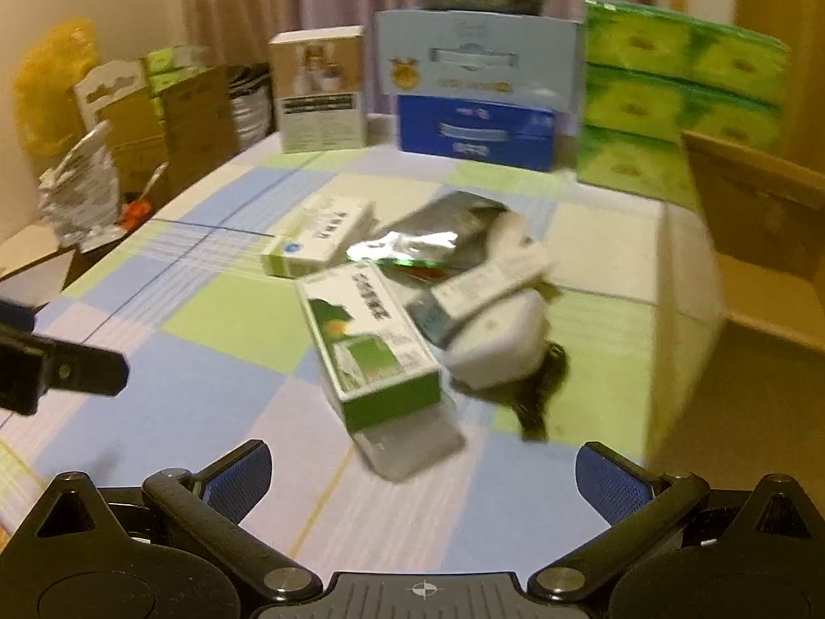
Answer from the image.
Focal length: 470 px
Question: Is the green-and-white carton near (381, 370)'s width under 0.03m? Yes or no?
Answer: No.

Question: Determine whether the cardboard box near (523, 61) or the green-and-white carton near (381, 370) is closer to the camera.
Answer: The green-and-white carton.

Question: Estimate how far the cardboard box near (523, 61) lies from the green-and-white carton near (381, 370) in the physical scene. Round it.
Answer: Approximately 0.48m.

